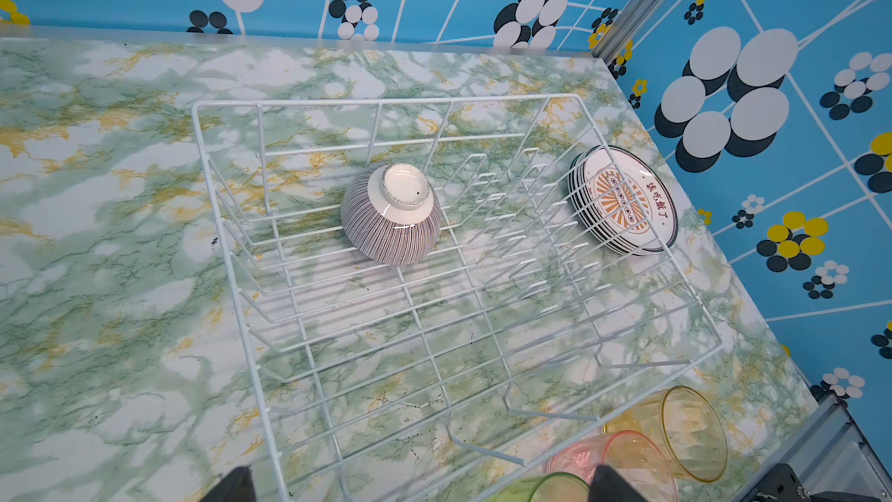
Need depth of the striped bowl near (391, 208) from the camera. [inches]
14.4 in
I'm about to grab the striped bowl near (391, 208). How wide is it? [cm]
10.1 cm
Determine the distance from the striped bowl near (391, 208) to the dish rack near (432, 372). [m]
0.166 m
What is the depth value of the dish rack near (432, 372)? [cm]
39.6 cm
